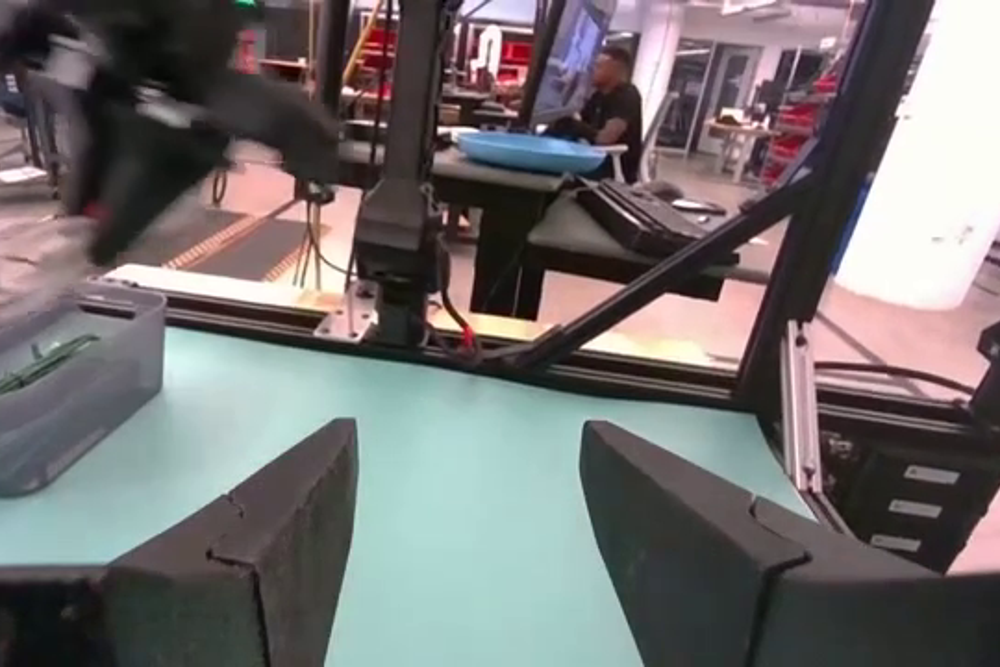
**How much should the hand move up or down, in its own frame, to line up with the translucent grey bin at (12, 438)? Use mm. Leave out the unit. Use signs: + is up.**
-149

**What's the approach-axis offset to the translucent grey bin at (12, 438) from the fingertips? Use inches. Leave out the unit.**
10.5

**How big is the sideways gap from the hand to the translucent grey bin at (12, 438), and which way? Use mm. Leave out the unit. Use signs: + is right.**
-293

